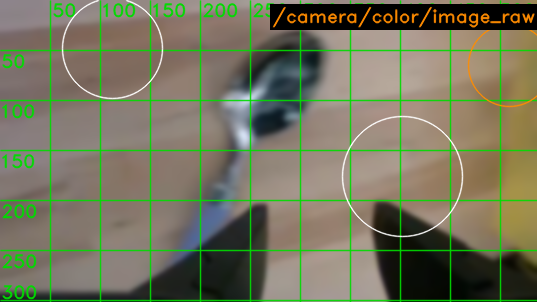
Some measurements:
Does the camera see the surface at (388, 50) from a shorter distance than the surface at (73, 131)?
no
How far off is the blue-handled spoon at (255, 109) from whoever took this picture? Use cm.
14.4
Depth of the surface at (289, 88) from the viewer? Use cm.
13.9
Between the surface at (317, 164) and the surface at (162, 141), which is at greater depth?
surface at (317, 164)
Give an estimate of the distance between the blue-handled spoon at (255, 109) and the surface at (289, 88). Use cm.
1.6
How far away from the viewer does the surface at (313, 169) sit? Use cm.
17.7
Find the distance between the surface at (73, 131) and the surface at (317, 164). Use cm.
10.7
